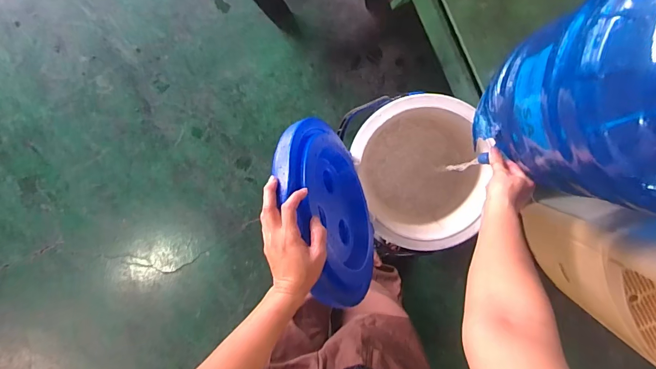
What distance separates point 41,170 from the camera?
4.455 ft

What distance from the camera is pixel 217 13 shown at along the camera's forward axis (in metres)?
1.236

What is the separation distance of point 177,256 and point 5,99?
80.8 centimetres

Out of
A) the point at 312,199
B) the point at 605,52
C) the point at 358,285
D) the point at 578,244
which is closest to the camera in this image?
the point at 605,52

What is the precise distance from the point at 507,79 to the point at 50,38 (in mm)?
1467

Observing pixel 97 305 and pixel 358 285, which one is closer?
pixel 358 285

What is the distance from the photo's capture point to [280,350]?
59.3 cm

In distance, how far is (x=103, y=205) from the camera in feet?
4.432

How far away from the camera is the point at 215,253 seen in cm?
135.2

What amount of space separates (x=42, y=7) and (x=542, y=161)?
159.3 cm

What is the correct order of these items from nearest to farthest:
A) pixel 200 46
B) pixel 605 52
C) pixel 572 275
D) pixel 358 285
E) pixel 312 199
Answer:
pixel 605 52 < pixel 312 199 < pixel 358 285 < pixel 572 275 < pixel 200 46

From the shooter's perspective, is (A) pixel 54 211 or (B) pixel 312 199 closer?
(B) pixel 312 199

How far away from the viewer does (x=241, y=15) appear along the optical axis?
4.020 ft

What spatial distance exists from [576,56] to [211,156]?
1.105 metres

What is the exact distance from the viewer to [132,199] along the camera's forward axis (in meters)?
1.355

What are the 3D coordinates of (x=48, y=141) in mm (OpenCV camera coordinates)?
(-949, -145, 1310)

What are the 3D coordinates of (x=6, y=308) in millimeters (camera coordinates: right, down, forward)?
(-1187, 457, 1422)

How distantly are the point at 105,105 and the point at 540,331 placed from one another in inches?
55.52

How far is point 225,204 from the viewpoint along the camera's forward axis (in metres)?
1.337

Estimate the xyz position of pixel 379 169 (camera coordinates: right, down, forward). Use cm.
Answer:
(13.4, -3.8, 99.6)

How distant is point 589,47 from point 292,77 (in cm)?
96.5

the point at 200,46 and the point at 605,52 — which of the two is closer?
the point at 605,52

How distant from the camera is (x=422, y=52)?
1.146 metres
